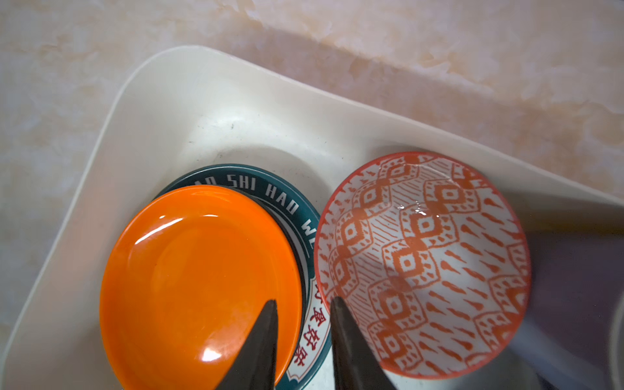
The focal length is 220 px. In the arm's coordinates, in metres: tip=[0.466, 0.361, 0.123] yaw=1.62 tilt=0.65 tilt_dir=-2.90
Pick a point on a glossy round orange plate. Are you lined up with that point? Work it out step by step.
Glossy round orange plate: at (202, 259)
Going straight down, the gripper lands at: (316, 271)
Error right in the image ≈ -0.088 m
Error up in the image ≈ 0.009 m
Image right, in the arm's axes = (cos(yaw), sin(yaw)) = (cos(1.62), sin(1.62)) = (-0.049, 0.999)
Image up, in the arm's axes = (-sin(yaw), cos(yaw)) = (-0.999, -0.049)
Move = error right × image right + error up × image up = -0.088 × (-0.049, 0.999) + 0.009 × (-0.999, -0.049) = (-0.005, -0.088) m
New position = tip + move = (0.466, 0.361) + (-0.005, -0.088) = (0.461, 0.273) m
Distance to move = √((-0.005)² + (-0.088)²) = 0.088 m
Lined up (within 0.02 m)? 0.088 ≥ 0.02, so no
